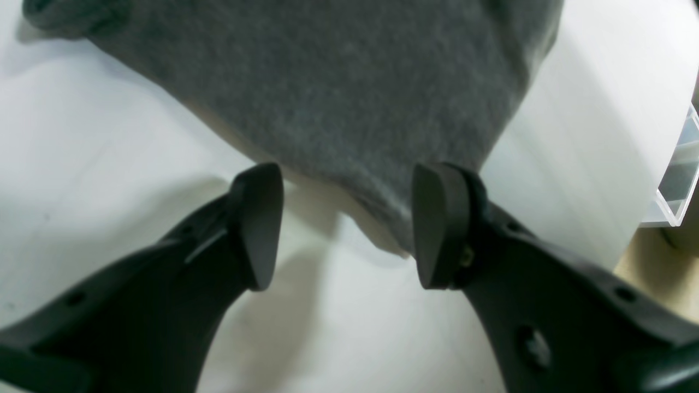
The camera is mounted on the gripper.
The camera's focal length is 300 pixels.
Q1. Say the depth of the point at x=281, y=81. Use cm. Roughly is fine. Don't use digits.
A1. Fifteen centimetres

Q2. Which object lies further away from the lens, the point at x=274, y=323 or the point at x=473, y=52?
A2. The point at x=473, y=52

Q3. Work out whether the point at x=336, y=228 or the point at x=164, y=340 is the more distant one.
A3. The point at x=336, y=228

